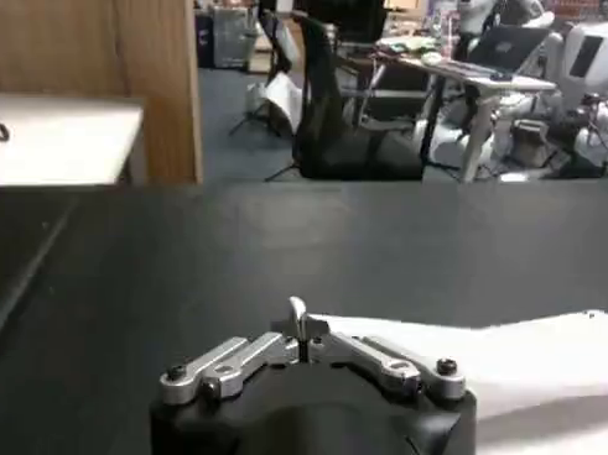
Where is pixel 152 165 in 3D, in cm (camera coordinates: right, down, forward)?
(-43.9, -18.1, 116.0)

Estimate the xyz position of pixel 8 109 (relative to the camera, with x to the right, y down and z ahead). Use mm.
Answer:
(-683, -273, 897)

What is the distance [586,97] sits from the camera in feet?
5.11

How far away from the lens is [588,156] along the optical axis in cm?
199.9

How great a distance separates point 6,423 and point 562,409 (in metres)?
0.38

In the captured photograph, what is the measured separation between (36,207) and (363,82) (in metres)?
2.07

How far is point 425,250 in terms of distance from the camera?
499 mm

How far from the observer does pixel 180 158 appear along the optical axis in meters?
1.08

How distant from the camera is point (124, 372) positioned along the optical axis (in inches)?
11.99

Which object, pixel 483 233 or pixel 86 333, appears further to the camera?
pixel 483 233

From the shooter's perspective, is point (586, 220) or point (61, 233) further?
point (586, 220)

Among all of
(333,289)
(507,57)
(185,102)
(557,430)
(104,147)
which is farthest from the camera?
(507,57)

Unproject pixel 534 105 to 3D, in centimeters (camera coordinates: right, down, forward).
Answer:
(116.6, -62.0, 214.1)

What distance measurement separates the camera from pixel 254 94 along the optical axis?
13.033ft

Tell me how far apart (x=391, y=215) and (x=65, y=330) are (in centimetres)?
41.1

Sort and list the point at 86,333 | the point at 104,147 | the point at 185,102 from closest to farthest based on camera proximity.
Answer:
1. the point at 86,333
2. the point at 104,147
3. the point at 185,102

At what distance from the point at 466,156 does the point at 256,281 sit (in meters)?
1.75

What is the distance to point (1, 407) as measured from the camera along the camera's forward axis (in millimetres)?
268

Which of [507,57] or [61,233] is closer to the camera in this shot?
[61,233]

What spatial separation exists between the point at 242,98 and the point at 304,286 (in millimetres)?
4452

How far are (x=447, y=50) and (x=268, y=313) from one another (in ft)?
7.14

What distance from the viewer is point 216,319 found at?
0.36 meters

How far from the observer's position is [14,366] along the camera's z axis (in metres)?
0.30
